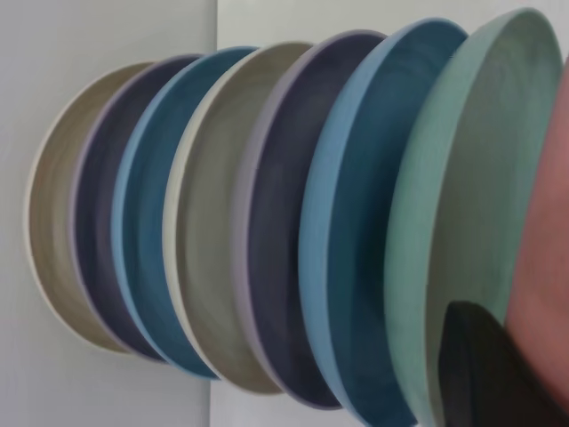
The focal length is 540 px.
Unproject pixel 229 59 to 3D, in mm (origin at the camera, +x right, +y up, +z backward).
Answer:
(-35, 92, -313)

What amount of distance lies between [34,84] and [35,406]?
9.60 inches

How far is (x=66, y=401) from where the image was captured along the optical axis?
0.45m

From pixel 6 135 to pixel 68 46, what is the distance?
8.4 cm

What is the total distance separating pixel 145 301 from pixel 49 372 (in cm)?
19.5

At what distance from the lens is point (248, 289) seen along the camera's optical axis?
0.24 m

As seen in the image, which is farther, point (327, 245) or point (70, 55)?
point (70, 55)

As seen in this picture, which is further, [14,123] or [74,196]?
[14,123]

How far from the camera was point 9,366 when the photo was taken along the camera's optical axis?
1.330 ft

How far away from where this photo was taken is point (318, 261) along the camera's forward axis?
216mm

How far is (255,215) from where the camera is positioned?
0.24 meters

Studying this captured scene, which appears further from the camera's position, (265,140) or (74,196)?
(74,196)

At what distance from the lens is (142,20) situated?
0.45 meters

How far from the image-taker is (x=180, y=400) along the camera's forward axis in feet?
1.72

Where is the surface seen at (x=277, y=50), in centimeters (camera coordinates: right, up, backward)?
(-0.7, 9.1, -29.1)

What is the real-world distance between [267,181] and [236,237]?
2.8 cm

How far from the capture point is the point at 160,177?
293 millimetres
